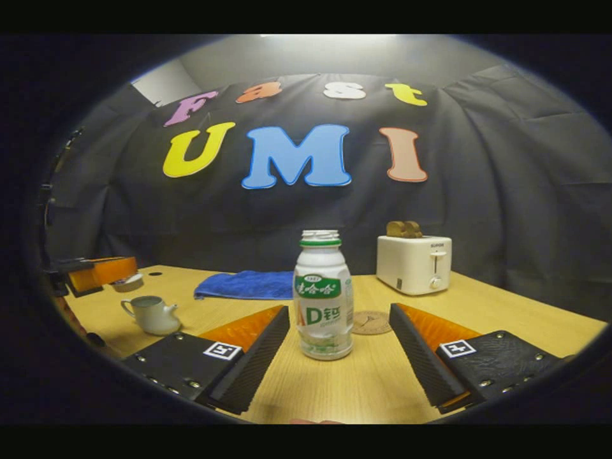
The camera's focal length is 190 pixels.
point column 386, row 353 depth value (cm): 18.3
point column 325, row 282 z-depth (cm): 17.5
point column 337, row 343 observed depth (cm): 17.9
point column 252, row 236 depth value (cm): 62.8
point column 215, row 202 depth (cm): 63.0
point column 280, row 167-point column 361, row 306 closer to camera: point column 361, row 306
3D dist point column 361, row 306 to point column 337, row 343 (cm): 19.6
true distance point column 280, row 167 to point column 386, row 353 (cm): 62.6
